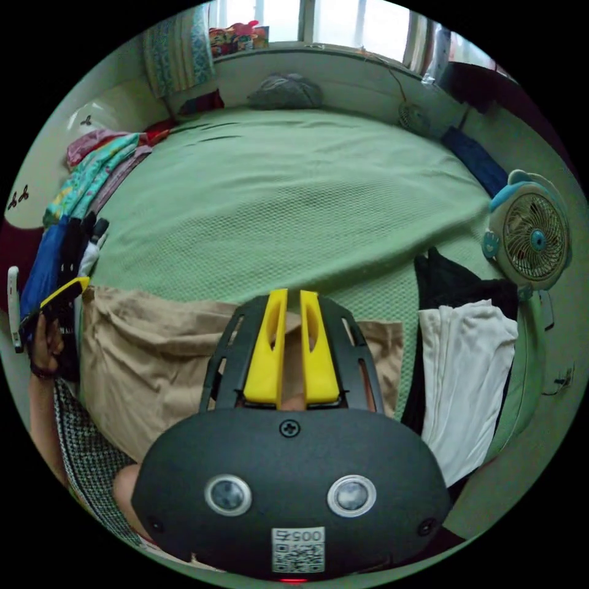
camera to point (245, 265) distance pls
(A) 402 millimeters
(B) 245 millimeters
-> B
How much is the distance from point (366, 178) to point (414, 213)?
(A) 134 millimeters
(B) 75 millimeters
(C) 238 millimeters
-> A
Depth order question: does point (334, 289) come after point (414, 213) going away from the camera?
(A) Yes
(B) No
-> B
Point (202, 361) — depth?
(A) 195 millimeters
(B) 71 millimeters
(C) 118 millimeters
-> A
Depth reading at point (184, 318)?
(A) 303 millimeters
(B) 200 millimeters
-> B
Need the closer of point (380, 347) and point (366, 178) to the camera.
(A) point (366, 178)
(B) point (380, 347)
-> B
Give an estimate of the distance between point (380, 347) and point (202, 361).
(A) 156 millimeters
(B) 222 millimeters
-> B
